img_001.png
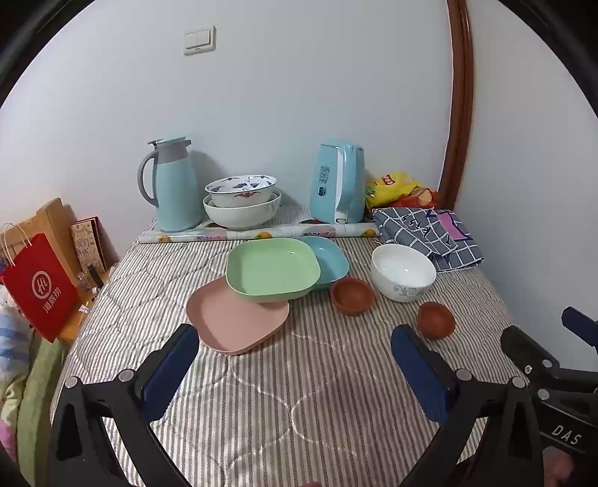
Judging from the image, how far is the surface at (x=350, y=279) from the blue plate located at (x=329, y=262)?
Close to 0.082 m.
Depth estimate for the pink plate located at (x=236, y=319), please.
Its depth is about 0.341 m.
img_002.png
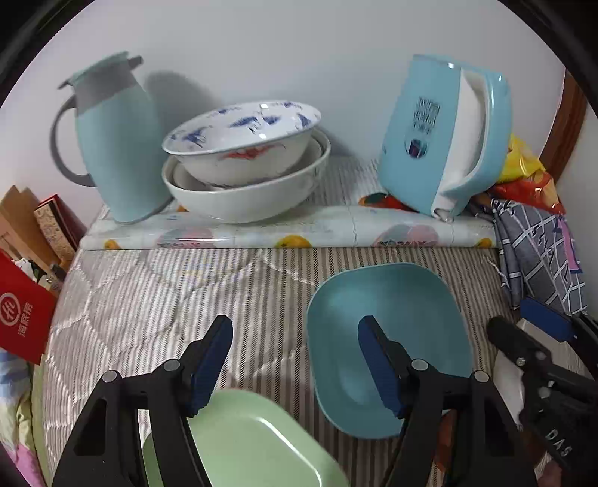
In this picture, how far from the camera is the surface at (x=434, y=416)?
0.050 m from the camera.
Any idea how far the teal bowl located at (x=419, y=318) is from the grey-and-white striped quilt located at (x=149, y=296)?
Straight line: 0.281 m.
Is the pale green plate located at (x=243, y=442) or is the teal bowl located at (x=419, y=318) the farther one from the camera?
The teal bowl is the more distant one.
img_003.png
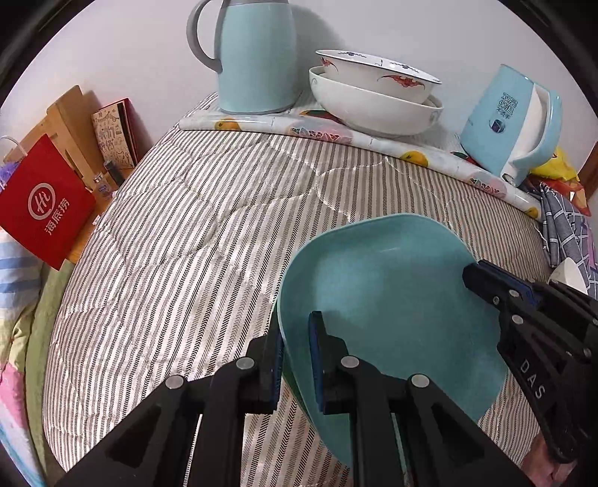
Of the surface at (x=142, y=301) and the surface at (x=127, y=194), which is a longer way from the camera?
The surface at (x=127, y=194) lies farther out.
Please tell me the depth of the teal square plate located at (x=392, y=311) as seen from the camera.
The teal square plate located at (x=392, y=311) sits about 0.145 m away.
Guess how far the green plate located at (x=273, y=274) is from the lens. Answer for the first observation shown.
0.380 m.
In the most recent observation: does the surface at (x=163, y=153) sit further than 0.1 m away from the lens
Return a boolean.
True
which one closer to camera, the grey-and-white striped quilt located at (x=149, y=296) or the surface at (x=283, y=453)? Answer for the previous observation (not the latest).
The surface at (x=283, y=453) is in front.
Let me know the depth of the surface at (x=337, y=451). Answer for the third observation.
Around 0.086 m.
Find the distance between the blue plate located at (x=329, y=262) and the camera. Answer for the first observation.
0.451 m.
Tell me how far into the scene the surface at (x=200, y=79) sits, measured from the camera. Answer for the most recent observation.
0.348 m, roughly.
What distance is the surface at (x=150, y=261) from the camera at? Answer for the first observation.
The depth is 0.448 m.
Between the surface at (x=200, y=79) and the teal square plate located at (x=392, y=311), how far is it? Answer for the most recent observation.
They're about 0.543 m apart.
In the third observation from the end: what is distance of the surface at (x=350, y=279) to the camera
Approximately 0.379 m.
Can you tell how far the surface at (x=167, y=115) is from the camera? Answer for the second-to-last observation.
0.275 m or so.
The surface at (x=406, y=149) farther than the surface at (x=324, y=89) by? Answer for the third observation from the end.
0.113 m more distance.
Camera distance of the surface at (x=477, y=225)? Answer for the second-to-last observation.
That's 0.227 m.
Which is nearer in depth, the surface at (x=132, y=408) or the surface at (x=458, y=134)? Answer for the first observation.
Closer: the surface at (x=132, y=408)
